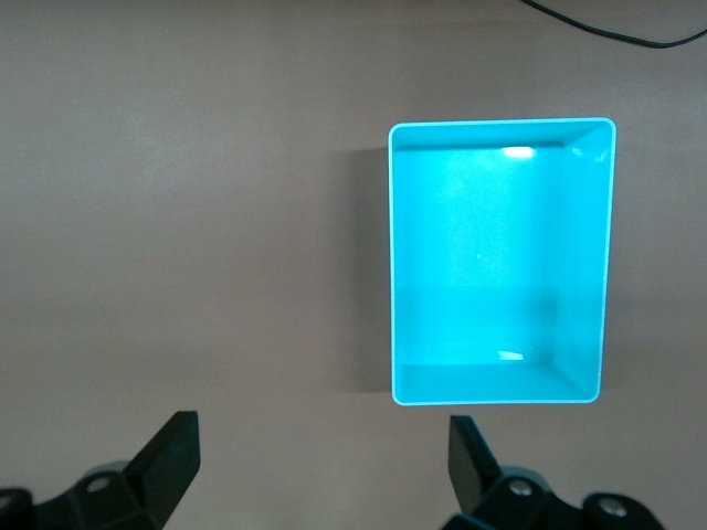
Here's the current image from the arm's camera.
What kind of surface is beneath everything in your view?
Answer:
A plain, smooth greyish-brown surface
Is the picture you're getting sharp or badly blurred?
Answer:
Reasonably sharp
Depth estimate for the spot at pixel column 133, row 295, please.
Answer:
23.5 in.
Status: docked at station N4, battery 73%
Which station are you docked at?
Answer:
Station N4
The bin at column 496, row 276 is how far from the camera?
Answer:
22.6 in.
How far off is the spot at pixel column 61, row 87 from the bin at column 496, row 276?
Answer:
24.7 in.
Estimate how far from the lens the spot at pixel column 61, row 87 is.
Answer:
21.9 in.
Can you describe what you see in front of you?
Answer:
An empty, bright blue rectangular container sits on a plain greyish-brown surface, right of centre. Two black gripper fingers reach in from the bottom edge, and a thin dark cable curves across the top right corner.
